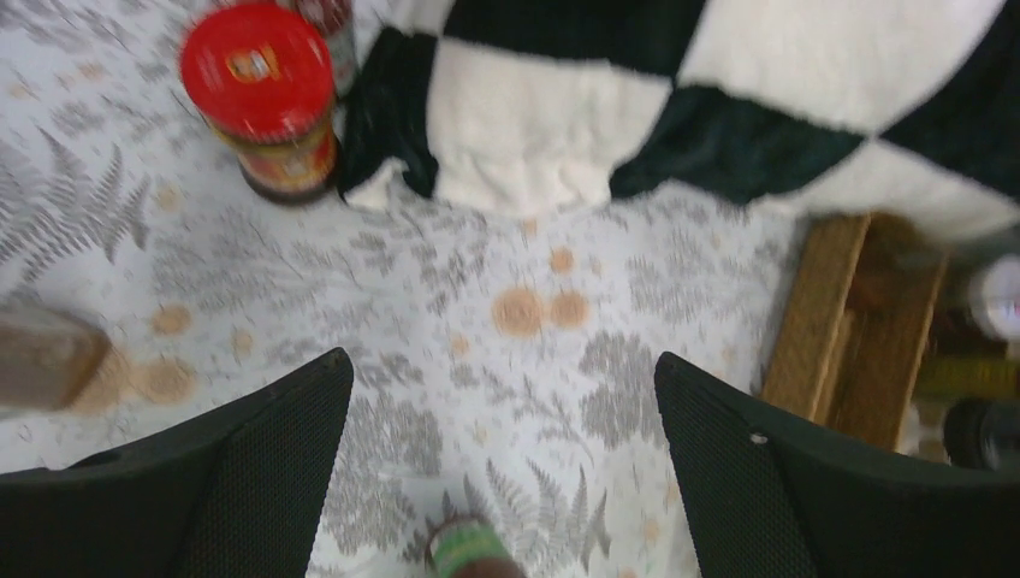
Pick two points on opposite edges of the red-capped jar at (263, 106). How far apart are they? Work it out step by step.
Physical span ≈ 6.3 cm
Opposite edges: (219, 136), (330, 62)
Span in the image = √((330 − 219)² + (136 − 62)²) = 133 px
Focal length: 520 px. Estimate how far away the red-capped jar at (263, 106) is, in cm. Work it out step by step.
Depth = focal length × physical span / span in the image = 520 × 6.3 / 133 = 24.6 cm
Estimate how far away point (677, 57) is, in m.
0.285
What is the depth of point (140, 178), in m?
0.337
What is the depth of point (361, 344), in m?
0.360
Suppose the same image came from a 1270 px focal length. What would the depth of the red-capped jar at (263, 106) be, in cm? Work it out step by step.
Depth = focal length × physical span / span in the image = 1270 × 6.3 / 133 = 60.2 cm
